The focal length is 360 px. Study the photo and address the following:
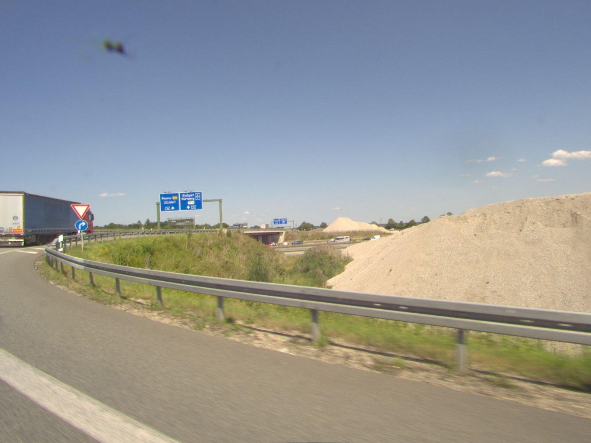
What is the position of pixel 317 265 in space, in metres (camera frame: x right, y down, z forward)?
(3.64, 6.79, 57.29)

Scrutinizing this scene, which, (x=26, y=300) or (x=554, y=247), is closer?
(x=26, y=300)

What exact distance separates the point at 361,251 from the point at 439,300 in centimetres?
3384

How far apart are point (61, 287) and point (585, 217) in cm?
3118

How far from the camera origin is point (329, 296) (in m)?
37.7

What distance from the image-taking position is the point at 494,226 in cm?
2864

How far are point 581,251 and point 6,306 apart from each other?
2901 cm

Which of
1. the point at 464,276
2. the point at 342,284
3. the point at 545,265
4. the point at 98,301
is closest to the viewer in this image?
the point at 98,301

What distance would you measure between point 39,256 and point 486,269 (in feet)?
91.3

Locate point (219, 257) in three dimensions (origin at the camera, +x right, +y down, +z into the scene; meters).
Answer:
(-11.31, 5.19, 55.16)

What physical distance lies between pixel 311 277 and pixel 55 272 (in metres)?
40.6

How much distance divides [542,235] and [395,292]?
441 inches

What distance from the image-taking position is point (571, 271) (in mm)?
22022

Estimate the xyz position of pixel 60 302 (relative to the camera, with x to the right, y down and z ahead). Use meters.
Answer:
(-4.97, 1.65, 7.89)

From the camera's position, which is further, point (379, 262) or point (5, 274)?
point (379, 262)

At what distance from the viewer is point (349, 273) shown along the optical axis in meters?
43.9

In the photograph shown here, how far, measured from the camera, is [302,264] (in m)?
65.9

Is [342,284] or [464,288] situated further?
[342,284]

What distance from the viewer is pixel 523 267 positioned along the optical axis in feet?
78.0

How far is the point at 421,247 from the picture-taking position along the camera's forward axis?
32175 millimetres

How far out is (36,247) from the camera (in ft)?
86.5

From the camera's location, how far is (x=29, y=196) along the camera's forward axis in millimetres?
28758

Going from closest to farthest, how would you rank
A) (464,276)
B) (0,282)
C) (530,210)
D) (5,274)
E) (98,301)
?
(98,301), (0,282), (5,274), (464,276), (530,210)
